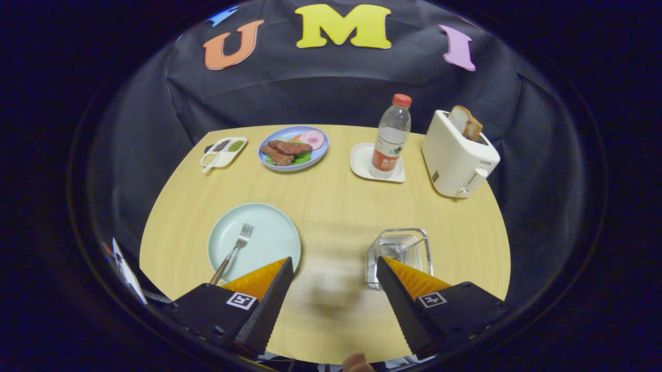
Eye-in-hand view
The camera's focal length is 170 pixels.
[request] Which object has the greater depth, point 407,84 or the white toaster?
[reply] point 407,84
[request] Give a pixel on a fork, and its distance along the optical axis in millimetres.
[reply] 234,250, 268 millimeters
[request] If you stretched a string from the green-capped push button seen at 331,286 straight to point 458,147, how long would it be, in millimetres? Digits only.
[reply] no green-capped push button in view
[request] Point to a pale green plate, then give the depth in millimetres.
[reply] 269,227, 314 millimeters
